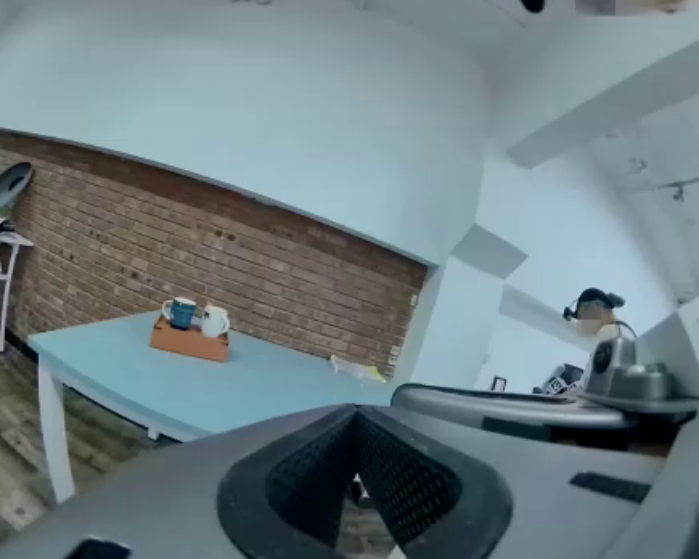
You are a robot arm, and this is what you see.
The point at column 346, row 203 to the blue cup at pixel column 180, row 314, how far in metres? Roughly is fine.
~0.84 m
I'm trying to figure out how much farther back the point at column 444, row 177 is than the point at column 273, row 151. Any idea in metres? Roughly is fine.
~0.18 m
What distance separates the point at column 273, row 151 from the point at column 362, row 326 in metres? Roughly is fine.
~0.99 m
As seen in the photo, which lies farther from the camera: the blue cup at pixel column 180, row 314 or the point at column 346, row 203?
The point at column 346, row 203
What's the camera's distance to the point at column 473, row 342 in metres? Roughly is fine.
~1.19 m
